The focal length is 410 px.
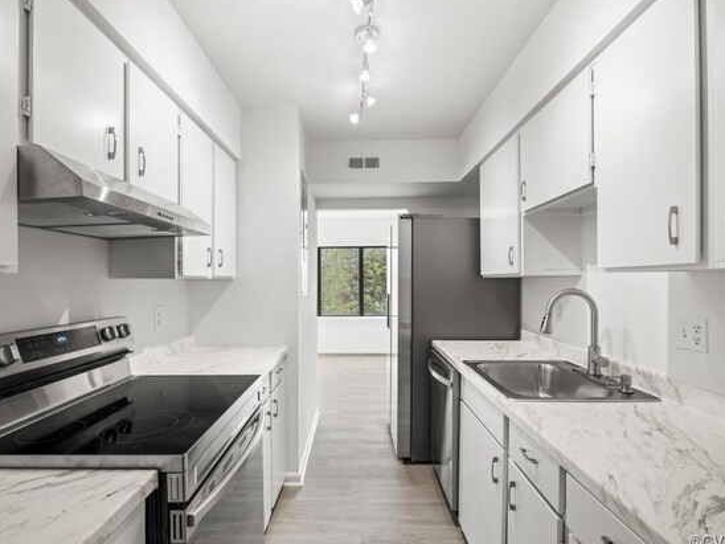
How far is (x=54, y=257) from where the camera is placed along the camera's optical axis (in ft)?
4.92

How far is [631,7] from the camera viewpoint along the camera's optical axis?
53.2 inches

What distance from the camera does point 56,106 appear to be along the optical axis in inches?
42.7

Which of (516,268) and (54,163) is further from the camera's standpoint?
(516,268)

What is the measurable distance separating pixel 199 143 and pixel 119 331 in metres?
1.04

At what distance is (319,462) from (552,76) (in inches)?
110

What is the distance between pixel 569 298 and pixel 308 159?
2283 mm

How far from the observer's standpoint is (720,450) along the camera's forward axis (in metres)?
1.12

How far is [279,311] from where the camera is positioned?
9.06 feet

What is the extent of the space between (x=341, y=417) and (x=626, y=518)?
132 inches

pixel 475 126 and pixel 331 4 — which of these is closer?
pixel 331 4

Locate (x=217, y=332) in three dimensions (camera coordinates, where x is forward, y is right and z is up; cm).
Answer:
(274, -98, -41)

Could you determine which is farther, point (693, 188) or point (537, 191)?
point (537, 191)

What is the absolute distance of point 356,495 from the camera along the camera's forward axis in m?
2.58

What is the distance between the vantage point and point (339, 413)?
411 cm

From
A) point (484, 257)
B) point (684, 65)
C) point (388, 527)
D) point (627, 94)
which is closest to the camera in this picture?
point (684, 65)

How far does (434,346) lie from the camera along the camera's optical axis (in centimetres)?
288

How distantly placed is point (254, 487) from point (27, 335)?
103cm

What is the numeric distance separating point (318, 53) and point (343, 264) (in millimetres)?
5000

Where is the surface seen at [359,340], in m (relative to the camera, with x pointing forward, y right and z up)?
(7.14, -0.06, -1.19)

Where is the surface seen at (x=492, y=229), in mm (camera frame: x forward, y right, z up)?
(2728, 845, 274)

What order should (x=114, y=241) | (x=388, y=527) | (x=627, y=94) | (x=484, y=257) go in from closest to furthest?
(x=627, y=94) < (x=114, y=241) < (x=388, y=527) < (x=484, y=257)

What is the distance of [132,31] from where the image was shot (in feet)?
4.78
